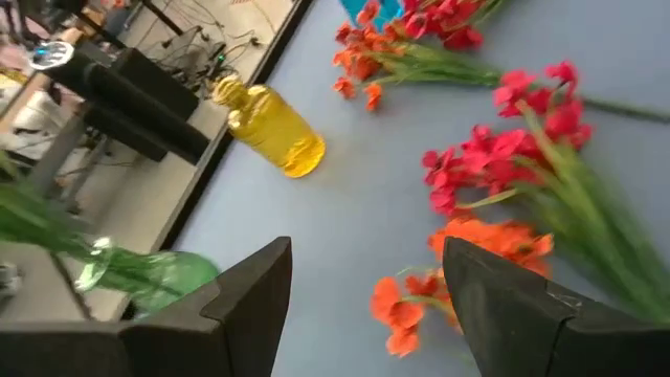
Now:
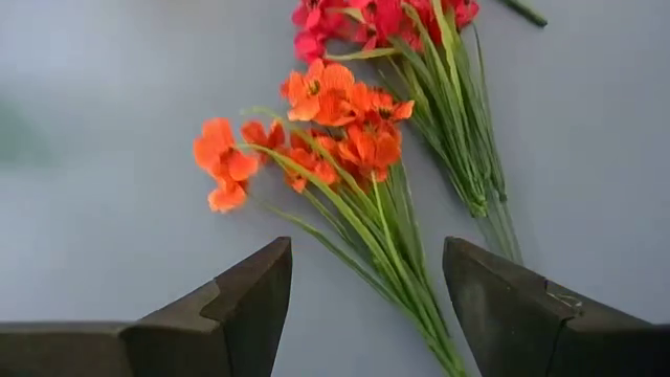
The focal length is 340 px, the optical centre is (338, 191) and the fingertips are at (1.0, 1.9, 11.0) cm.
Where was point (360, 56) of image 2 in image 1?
[488, 201]
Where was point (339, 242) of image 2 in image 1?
out of view
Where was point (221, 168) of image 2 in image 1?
[393, 318]
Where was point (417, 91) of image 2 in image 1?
[552, 221]
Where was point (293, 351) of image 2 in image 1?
out of view
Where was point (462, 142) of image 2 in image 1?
[619, 262]
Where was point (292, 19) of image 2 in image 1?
[424, 183]
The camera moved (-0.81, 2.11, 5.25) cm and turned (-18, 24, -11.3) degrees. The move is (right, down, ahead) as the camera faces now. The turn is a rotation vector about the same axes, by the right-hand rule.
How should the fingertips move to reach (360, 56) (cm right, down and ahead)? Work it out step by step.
Match in image 1: (488, 201)
Lens distortion: small
With the camera's turn undone = (488, 201) rotated by (18, -24, 11.3) degrees = (345, 109)
Disparity in y = 109 − 56 = 53 px
Pixels from centre = 109 − 191 = -82 px
Depth = (focal length × move down − pixels from centre × move ahead) / disparity = (340 × 2.11 − (-82) × 5.25) / 53 = (717.4 − (-430.5)) / 53 = 1147.9 / 53 = 21.7 cm
Right of the camera = (x − centre x) × depth / focal length = (360 − 338) × 21.7 / 340 = 1.4 cm
Down from the camera = (y − centre y) × depth / focal length = (56 − 191) × 21.7 / 340 = -8.6 cm
From the fingertips = (right, down, depth) − fingertips = (1.4, -8.6, 21.7) − (1.0, 1.9, 11.0) = (0.4, -10.5, 10.7) cm
Between the fingers? no
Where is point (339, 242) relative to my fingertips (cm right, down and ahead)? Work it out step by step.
Match in image 1: out of view, so can't triangulate
Depth ≈ 20.8 cm
Right of the camera = (x − centre x) × depth / focal length = (339 − 338) × 20.8 / 340 = 0.1 cm
Down from the camera = (y − centre y) × depth / focal length = (242 − 191) × 20.8 / 340 = 3.1 cm
From the fingertips = (right, down, depth) − fingertips = (0.1, 3.1, 20.8) − (1.0, 1.9, 11.0) = (-0.9, 1.2, 9.8) cm
Between the fingers? no
